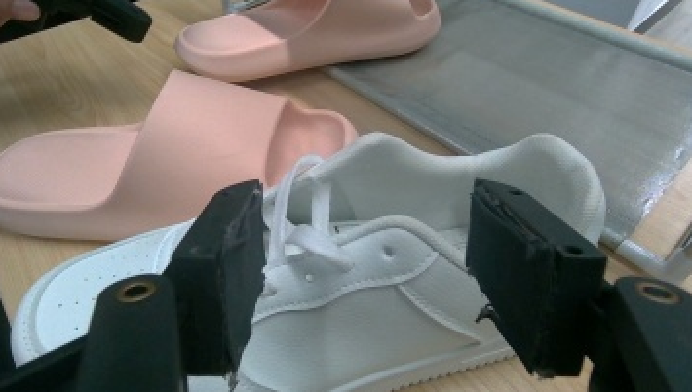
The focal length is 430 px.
Operator: Work out how far the surface at (112,248) is from the camera's viewpoint. A rough figure will do.
Robot: about 20 centimeters
Operator: between the surface at (139,112) and the surface at (213,281) which is further from camera
Robot: the surface at (139,112)
Operator: I want to know how far the surface at (145,137) is from the camera. A rough figure will do.
Robot: about 23 centimeters
